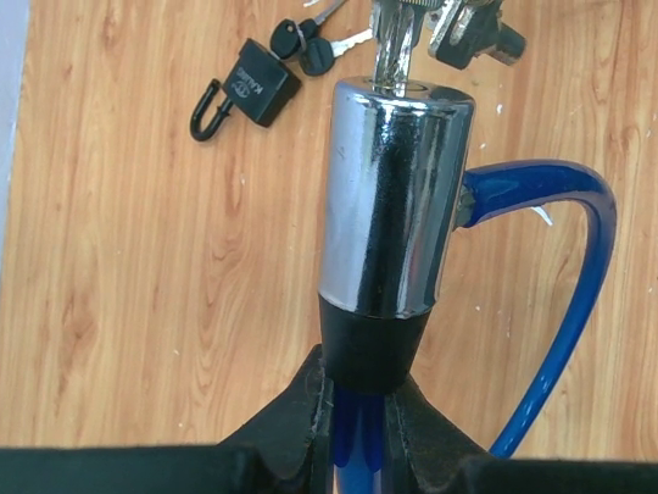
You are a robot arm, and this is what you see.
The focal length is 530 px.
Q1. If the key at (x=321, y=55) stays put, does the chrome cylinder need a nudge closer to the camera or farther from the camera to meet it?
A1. Farther

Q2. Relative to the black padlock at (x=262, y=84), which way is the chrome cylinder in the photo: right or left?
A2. Right

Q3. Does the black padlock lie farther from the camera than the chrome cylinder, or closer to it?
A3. Farther

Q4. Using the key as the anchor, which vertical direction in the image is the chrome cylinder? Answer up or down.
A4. Down

